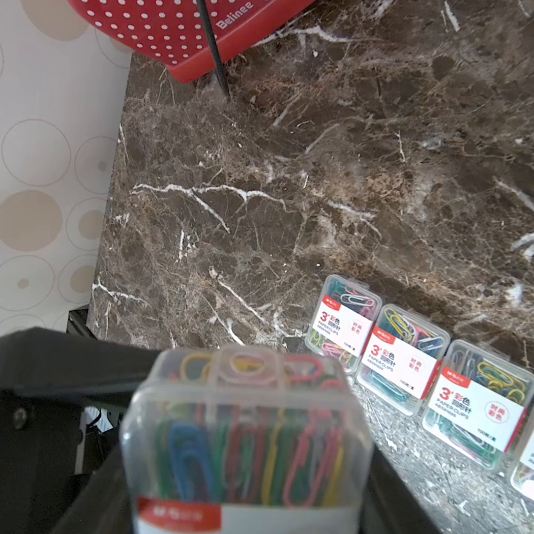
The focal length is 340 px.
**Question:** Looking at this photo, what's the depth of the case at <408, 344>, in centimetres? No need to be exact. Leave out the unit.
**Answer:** 26

